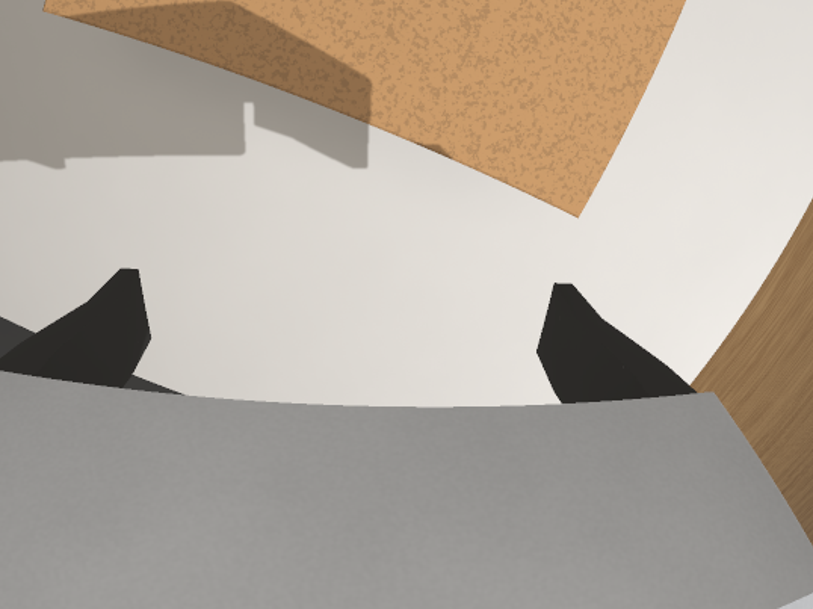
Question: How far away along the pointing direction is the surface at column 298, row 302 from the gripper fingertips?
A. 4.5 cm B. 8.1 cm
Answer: B.

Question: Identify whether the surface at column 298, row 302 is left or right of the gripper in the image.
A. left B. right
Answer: A.

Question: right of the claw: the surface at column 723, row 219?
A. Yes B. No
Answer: A.

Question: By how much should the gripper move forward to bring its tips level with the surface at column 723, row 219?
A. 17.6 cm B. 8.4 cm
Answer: B.

